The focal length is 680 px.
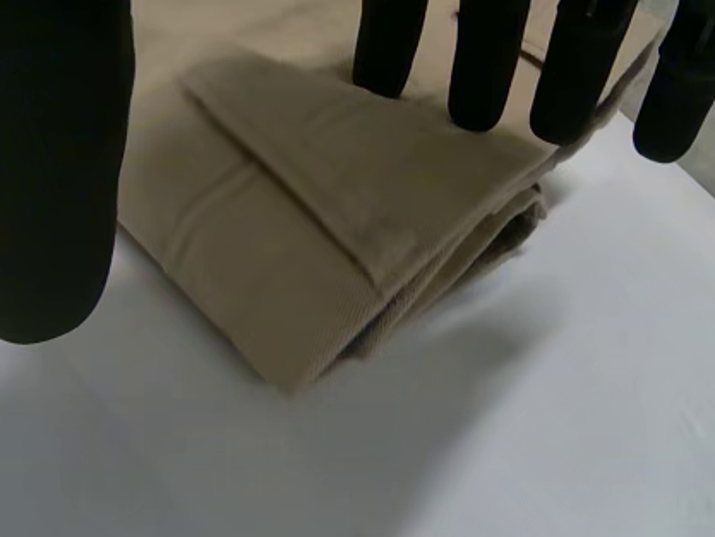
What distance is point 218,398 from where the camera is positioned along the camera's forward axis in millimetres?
136

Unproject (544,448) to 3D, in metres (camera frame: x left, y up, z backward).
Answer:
(-0.051, -0.049, -0.180)

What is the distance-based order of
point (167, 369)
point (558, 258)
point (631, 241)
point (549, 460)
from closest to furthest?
1. point (167, 369)
2. point (549, 460)
3. point (558, 258)
4. point (631, 241)

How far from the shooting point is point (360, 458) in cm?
14.4

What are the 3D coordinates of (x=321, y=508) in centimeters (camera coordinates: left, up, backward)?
(0.7, -4.7, -13.0)

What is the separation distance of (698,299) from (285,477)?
0.911 ft

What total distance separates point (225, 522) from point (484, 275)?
134 millimetres

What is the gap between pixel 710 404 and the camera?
255mm

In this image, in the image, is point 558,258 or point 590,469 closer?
point 590,469

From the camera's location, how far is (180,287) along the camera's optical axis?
5.97 inches

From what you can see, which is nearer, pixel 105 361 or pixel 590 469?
pixel 105 361

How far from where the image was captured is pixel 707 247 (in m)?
0.414

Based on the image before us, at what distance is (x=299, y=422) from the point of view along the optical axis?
14.3 cm

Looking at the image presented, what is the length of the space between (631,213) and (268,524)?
311mm

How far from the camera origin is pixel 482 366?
19.1cm

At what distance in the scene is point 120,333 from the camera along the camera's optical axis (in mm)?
135

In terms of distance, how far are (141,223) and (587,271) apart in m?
0.195

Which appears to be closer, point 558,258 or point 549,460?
point 549,460

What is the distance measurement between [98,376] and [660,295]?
263 mm

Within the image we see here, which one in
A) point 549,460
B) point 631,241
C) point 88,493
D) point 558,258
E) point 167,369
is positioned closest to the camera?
point 88,493

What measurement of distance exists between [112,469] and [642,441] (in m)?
0.164

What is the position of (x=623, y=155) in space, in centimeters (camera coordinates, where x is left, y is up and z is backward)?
(-17.8, 7.6, -44.7)

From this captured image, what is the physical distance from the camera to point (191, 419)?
13.0 cm
